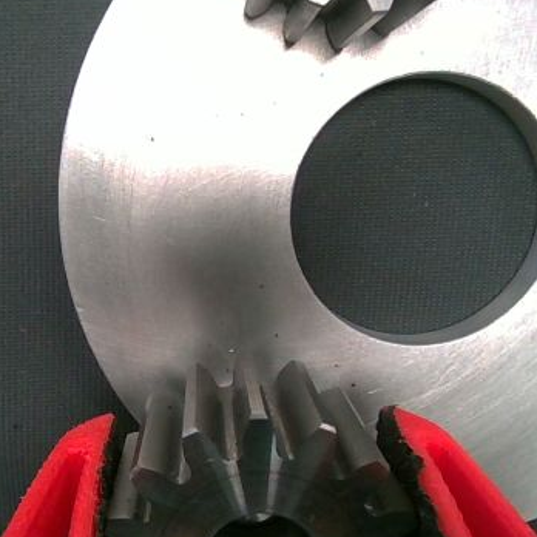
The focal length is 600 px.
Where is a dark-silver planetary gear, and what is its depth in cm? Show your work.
Pixel: (258, 502)
Endpoints: (110, 507), (412, 507)
Apparent span = 412 - 110 = 302 px
Real span ≈ 3.9 cm
Depth = focal length × real span / apparent span = 600 × 3.9 / 302 = 7.7 cm
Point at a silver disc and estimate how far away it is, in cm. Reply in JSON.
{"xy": [196, 116], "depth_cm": 10.6}
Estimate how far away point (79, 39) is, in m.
0.11
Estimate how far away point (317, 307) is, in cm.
11.4
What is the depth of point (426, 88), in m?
0.11
